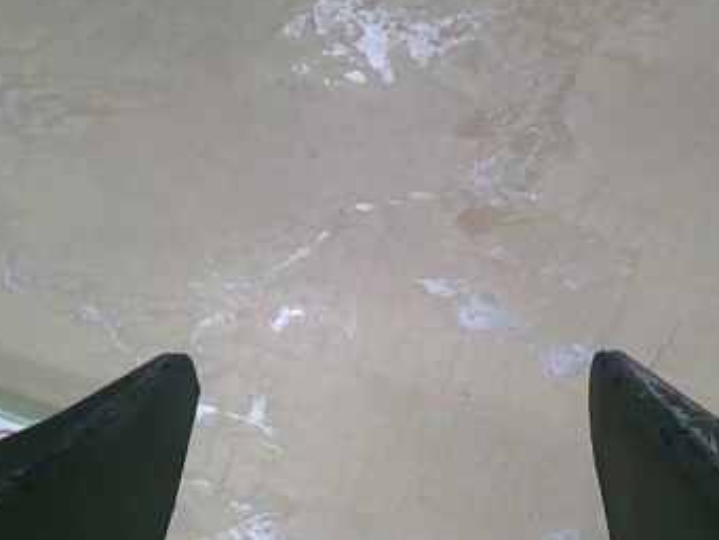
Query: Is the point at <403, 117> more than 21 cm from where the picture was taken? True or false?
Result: True.
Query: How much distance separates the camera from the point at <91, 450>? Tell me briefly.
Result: I'd estimate 10.5 cm.
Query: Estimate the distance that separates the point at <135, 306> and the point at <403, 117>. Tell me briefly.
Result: Close to 12.7 cm.
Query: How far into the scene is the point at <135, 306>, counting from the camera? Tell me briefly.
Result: 32.5 cm or so.
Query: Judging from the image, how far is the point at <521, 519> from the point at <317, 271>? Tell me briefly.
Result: My estimate is 12.0 cm.
